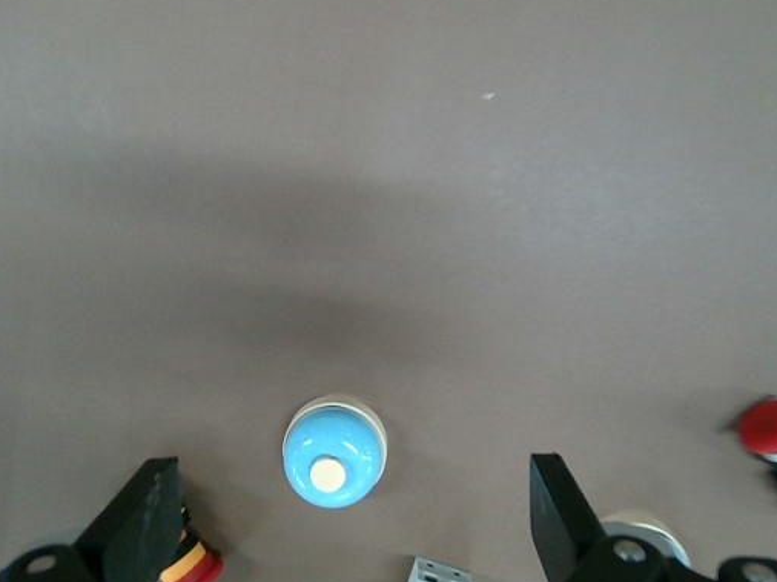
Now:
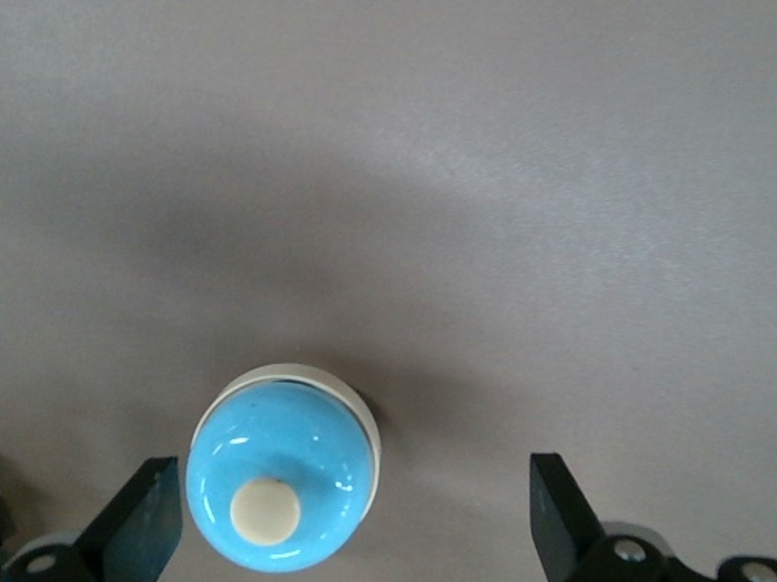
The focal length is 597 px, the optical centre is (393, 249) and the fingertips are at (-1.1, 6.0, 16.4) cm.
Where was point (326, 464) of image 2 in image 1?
[355, 448]
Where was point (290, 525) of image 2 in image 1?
[341, 480]
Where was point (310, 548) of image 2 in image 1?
[354, 491]
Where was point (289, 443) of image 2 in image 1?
[334, 441]
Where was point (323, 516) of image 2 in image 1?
[358, 474]
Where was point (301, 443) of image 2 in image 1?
[340, 440]
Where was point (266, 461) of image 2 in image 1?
[323, 451]
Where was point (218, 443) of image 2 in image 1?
[298, 444]
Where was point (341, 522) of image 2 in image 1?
[368, 476]
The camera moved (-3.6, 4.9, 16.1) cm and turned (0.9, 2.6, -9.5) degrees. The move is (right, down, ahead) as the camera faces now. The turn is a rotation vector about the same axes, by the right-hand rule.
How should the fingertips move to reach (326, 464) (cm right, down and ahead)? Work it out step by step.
In image 1: (355, 448)
Lens distortion: small
Without the rotation = (355, 448) rotated by (-0.9, -2.6, 9.5) degrees = (294, 448)
Parallax in x = 294 - 326 = -32 px
Pixels from centre = 294 - 393 = -99 px
Depth = (focal length * move right - pixels from centre * move ahead) / parallax = (597 * (-3.6) - (-99) * 16.1) / (-32) = (-2149.2 - (-1593.9)) / (-32) = -555.3 / (-32) = 17.4 cm
Right of the camera = (x - centre x) * depth / focal length = (326 - 393) * 17.4 / 597 = -2.0 cm
Down from the camera = (y - centre y) * depth / focal length = (464 - 249) * 17.4 / 597 = 6.3 cm
Offset = (right, down, depth) - fingertips = (-2.0, 6.3, 17.4) - (-1.1, 6.0, 16.4) = (-0.9, 0.3, 1.0) cm
Would closing now pinch that exact spot? maybe
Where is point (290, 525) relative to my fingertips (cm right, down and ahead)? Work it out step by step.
In image 1: (341, 480)
Lens distortion: small
Without the rotation = (341, 480) rotated by (-0.9, -2.6, 9.5) degrees = (275, 478)
Parallax in y = 478 - 525 = -47 px
Pixels from centre = 478 - 249 = 229 px
Depth = (focal length * move down - pixels from centre * move ahead) / parallax = (597 * 4.9 - 229 * 16.1) / (-47) = (2925.3 - 3686.9) / (-47) = -761.6 / (-47) = 16.2 cm
Right of the camera = (x - centre x) * depth / focal length = (290 - 393) * 16.2 / 597 = -2.8 cm
Down from the camera = (y - centre y) * depth / focal length = (525 - 249) * 16.2 / 597 = 7.5 cm
Offset = (right, down, depth) - fingertips = (-2.8, 7.5, 16.2) - (-1.1, 6.0, 16.4) = (-1.7, 1.5, -0.2) cm
Would closing now pinch that exact spot? maybe
